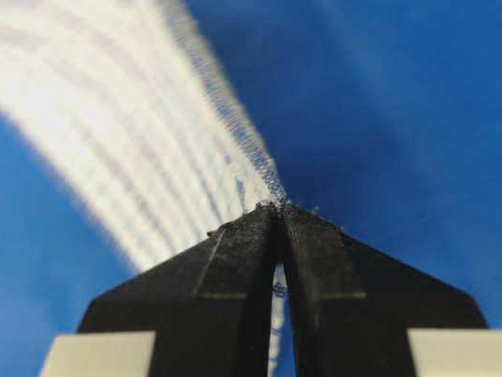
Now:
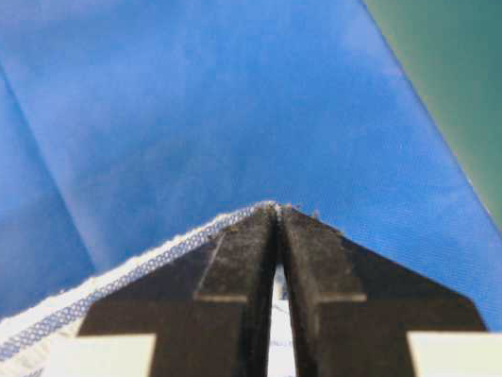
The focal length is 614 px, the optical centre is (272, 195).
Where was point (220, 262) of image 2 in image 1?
on the gripper
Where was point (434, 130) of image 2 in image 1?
out of view
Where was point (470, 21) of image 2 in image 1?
out of view
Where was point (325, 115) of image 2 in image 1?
out of view
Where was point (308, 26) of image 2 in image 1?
out of view
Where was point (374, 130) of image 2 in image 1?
out of view
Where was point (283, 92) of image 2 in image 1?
out of view
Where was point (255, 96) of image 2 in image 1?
out of view
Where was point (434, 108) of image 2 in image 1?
out of view
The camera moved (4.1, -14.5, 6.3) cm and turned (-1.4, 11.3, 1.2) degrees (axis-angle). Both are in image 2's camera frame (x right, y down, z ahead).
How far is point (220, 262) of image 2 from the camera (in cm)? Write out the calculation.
Match in image 1: it moves with the camera, so can't triangulate
Depth by eye ≈ 10.5 cm
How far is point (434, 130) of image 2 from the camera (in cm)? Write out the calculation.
Match in image 1: out of view, so can't triangulate
Depth by eye ≈ 30.3 cm
